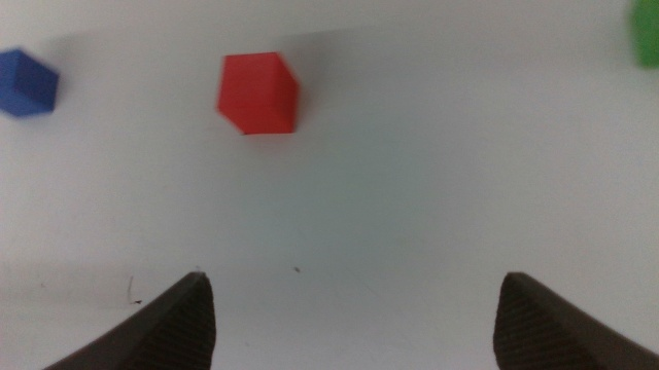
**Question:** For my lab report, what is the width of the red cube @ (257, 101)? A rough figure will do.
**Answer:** I'd put it at 7 cm.

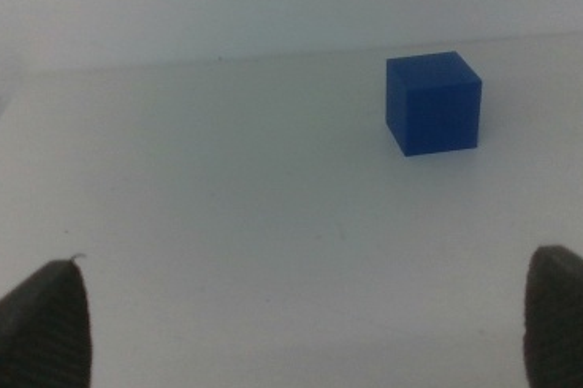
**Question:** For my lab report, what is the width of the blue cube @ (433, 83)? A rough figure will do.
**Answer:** I'd put it at 6 cm.

